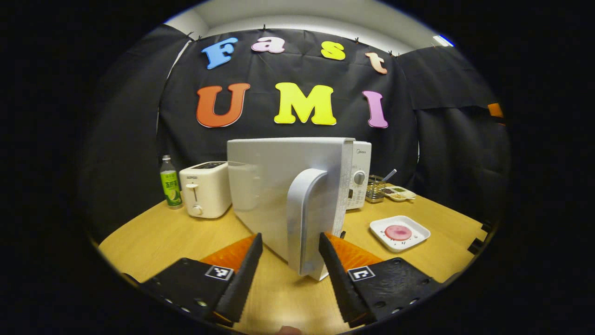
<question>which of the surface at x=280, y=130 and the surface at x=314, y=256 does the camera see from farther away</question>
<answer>the surface at x=280, y=130</answer>
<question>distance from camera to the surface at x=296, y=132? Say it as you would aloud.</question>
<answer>seven hundred seventy-five millimetres</answer>
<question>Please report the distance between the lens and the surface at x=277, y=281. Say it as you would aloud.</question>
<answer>one hundred sixty-nine millimetres</answer>
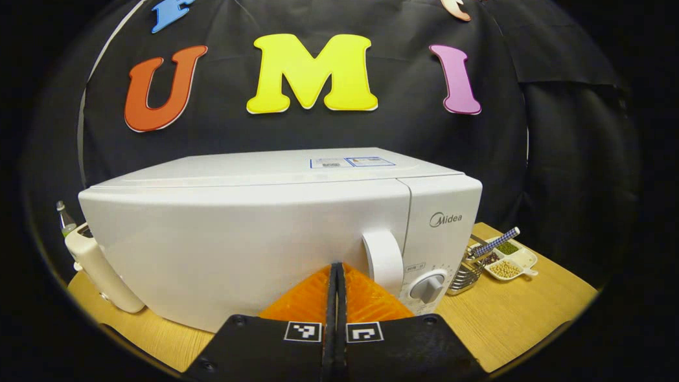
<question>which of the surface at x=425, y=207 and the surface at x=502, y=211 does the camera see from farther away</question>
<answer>the surface at x=502, y=211</answer>
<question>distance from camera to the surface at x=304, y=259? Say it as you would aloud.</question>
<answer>one hundred twenty-nine millimetres</answer>
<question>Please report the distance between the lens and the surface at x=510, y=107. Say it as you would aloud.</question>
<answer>five hundred sixty-three millimetres</answer>
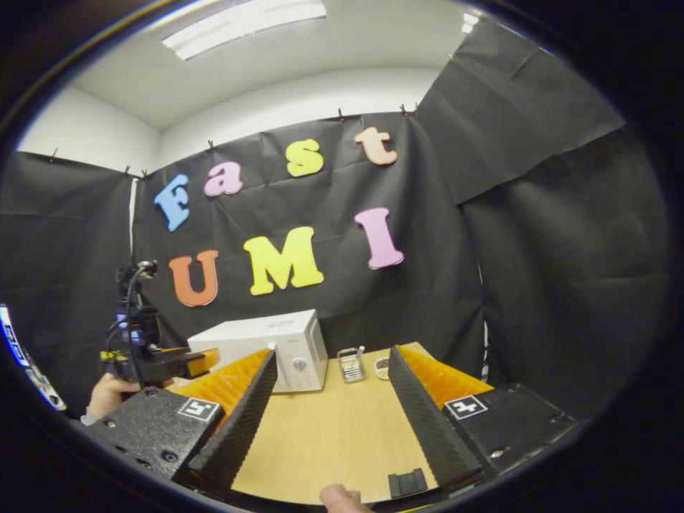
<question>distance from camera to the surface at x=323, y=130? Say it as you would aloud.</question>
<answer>one thousand one hundred seven millimetres</answer>
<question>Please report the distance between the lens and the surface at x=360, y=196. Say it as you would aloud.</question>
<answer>one thousand forty-nine millimetres</answer>
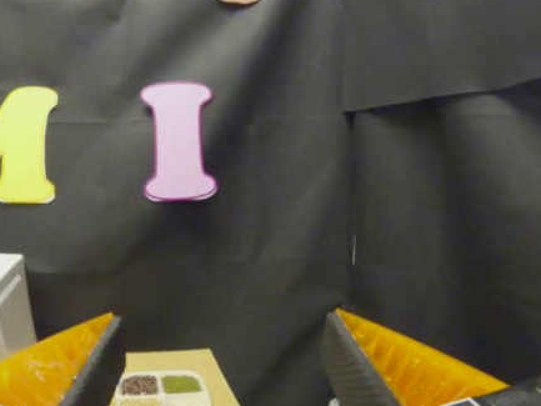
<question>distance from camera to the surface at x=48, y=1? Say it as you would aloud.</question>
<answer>seven hundred forty-three millimetres</answer>
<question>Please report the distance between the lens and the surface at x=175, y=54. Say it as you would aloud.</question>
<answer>eight hundred sixty-seven millimetres</answer>
